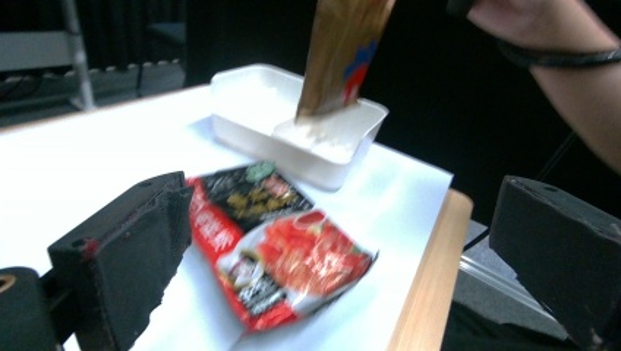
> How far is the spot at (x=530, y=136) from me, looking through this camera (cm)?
69.6 centimeters
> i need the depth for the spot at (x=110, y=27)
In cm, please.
204.7 centimeters
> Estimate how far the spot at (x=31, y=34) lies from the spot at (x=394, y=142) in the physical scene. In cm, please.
163.0 centimeters
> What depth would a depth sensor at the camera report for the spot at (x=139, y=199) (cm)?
7.2 centimeters
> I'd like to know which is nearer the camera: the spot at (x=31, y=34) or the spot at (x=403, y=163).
the spot at (x=403, y=163)
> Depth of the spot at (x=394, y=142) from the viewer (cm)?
84.6 centimeters
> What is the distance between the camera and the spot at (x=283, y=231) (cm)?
29.9 centimeters
